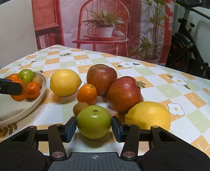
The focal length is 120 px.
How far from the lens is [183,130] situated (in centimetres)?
16.8

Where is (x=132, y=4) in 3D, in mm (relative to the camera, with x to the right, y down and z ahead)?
(235, -657, 799)

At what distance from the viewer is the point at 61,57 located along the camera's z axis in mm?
445

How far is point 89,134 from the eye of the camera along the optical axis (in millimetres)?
126

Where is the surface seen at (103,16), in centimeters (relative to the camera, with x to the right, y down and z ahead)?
(0.0, -52.3, 80.7)

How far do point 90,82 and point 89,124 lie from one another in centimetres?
11.1

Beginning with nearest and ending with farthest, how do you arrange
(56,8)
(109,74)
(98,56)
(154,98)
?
(109,74), (154,98), (98,56), (56,8)

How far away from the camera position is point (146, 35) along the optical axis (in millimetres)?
985

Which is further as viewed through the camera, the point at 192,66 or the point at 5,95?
the point at 192,66

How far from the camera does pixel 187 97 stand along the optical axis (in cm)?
24.9

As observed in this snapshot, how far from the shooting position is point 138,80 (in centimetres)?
30.9

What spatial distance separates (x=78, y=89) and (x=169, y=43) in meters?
1.18

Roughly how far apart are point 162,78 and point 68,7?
768mm

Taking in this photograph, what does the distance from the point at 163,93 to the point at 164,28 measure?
1.03 metres

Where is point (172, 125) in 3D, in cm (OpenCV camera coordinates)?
(11.9, 6.8, 18.0)

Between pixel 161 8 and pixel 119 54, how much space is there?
0.63 meters

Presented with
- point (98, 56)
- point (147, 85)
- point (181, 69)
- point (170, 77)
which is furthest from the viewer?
point (181, 69)

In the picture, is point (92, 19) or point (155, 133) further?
point (92, 19)

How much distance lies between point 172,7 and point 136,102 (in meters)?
1.24

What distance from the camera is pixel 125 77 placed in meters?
0.20

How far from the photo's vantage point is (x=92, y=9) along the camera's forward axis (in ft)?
2.47

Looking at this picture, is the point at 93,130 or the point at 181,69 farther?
the point at 181,69

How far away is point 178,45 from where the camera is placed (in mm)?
1045
